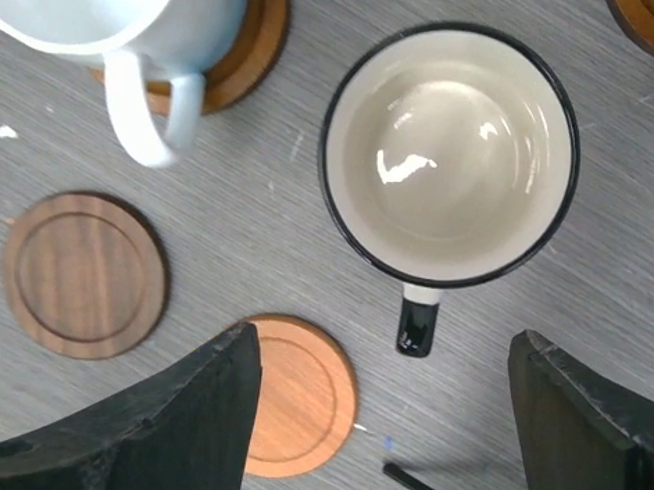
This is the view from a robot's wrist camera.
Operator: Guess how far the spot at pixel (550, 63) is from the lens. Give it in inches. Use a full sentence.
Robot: Measured from the camera, the spot at pixel (550, 63) is 11.4 inches away.
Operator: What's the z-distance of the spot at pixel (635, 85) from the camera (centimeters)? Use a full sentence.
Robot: The spot at pixel (635, 85) lies at roughly 28.4 centimeters from the camera.
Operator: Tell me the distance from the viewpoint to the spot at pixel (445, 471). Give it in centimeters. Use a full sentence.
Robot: Looking through the camera, the spot at pixel (445, 471) is about 32.0 centimeters away.
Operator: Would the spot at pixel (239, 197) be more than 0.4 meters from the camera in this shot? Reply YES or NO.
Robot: NO
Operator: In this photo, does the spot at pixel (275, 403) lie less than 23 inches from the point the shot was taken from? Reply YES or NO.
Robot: YES
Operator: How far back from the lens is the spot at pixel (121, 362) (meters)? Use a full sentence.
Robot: Seen from the camera, the spot at pixel (121, 362) lies at a depth of 0.341 meters.
